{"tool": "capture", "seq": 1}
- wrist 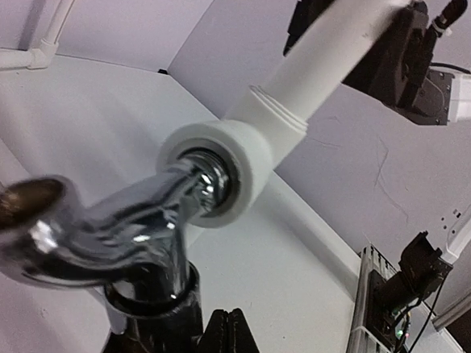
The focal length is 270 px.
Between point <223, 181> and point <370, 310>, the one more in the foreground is point <223, 181>.
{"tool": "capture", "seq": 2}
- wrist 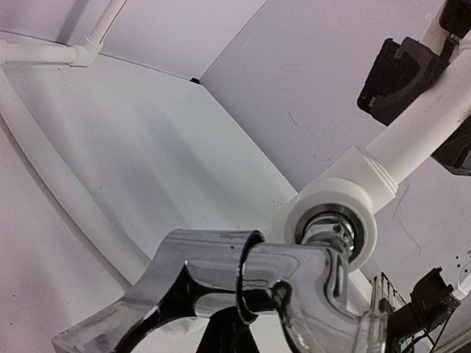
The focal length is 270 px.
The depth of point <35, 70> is 288 mm.
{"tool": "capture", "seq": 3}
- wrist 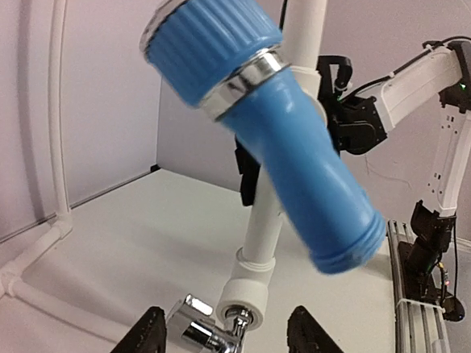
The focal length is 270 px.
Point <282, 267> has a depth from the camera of 483 mm.
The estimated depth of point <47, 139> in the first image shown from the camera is 265 mm.
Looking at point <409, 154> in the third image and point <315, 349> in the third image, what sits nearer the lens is point <315, 349> in the third image.
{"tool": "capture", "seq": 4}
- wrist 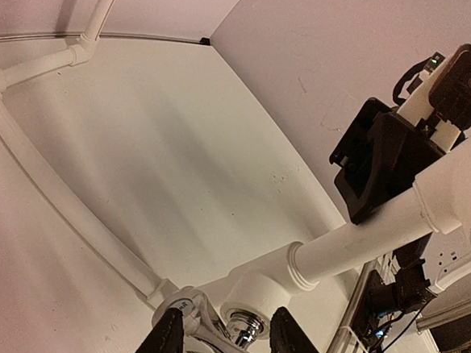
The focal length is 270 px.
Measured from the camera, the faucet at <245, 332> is 138 mm away.
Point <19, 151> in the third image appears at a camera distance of 439 mm.
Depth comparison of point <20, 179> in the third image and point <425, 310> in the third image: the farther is point <20, 179> in the third image.
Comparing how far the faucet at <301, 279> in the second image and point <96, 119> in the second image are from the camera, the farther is point <96, 119> in the second image.
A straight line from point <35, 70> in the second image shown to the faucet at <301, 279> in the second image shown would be 403 mm long.
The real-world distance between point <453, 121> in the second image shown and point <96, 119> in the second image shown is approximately 358 mm.
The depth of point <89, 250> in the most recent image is 254 mm.
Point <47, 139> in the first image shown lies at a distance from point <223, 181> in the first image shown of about 280 mm.
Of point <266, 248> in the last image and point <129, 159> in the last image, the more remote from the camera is point <266, 248> in the last image.
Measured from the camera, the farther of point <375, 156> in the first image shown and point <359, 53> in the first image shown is point <375, 156> in the first image shown.
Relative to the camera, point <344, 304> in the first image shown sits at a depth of 379 mm.
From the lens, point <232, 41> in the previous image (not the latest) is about 64 mm away.
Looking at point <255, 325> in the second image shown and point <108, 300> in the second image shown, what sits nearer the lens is point <108, 300> in the second image shown.
